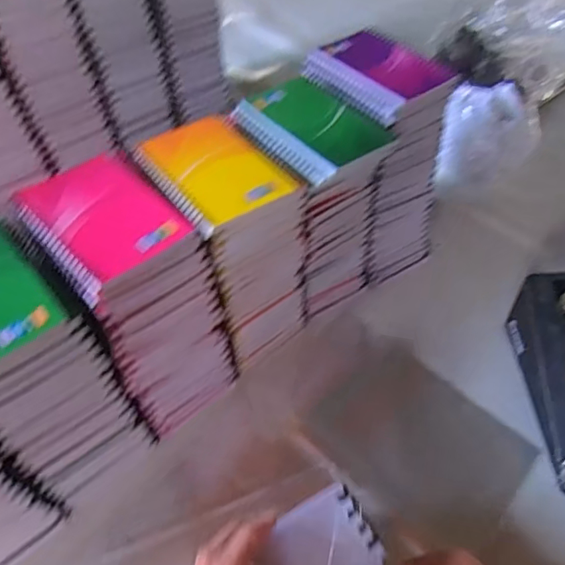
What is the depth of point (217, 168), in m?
0.438
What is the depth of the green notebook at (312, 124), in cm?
48.4
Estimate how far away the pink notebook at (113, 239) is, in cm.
40.7
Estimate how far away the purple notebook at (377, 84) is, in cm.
52.6
